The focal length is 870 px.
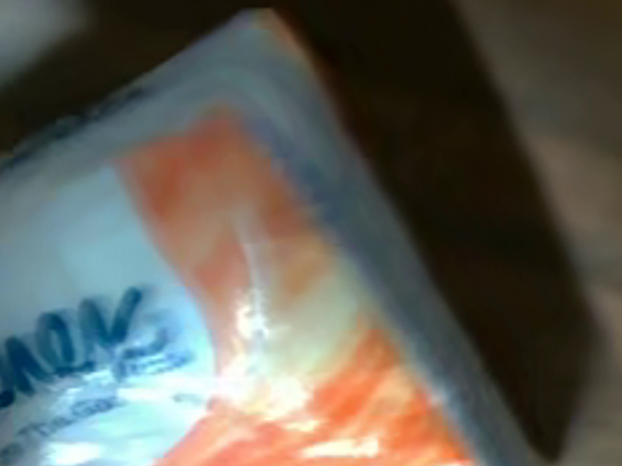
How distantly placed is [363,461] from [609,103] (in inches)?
1.70

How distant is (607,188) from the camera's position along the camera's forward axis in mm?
92

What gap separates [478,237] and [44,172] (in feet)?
0.15

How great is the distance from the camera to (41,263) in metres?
0.07

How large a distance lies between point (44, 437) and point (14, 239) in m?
0.02

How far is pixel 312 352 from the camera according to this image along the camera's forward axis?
70 millimetres

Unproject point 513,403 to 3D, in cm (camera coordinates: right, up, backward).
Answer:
(2.5, -2.1, -10.6)

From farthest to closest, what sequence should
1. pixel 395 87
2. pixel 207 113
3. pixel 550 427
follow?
pixel 550 427
pixel 395 87
pixel 207 113

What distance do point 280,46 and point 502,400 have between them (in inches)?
2.11

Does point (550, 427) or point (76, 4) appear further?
point (550, 427)

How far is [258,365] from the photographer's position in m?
0.07

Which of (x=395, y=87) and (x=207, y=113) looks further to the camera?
(x=395, y=87)

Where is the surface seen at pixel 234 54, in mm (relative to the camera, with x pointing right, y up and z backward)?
(-6, 14, -73)

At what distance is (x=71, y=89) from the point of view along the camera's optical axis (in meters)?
0.09

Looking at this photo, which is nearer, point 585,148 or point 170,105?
point 170,105

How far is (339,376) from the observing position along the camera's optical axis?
0.07 meters

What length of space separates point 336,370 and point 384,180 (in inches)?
1.08

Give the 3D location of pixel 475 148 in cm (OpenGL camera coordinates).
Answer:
(1.7, 0.9, -9.0)

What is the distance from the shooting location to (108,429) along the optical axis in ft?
0.23

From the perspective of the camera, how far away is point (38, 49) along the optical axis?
8.7 cm

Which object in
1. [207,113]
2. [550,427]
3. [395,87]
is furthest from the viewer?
[550,427]

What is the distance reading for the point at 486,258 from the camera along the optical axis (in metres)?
0.10
